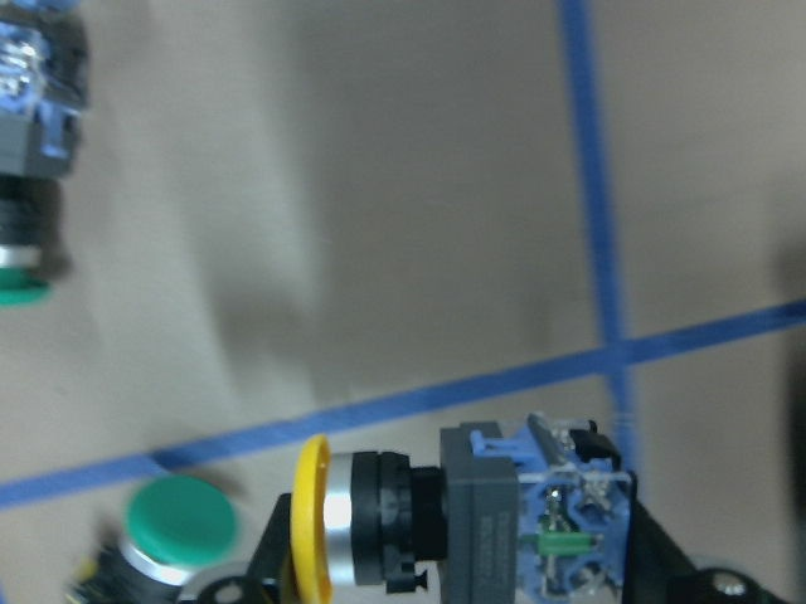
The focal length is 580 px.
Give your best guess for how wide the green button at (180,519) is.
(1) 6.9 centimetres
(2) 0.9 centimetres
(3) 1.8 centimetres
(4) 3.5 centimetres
(4) 3.5 centimetres
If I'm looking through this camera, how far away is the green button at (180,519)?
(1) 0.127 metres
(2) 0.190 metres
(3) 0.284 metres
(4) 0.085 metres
(2) 0.190 metres
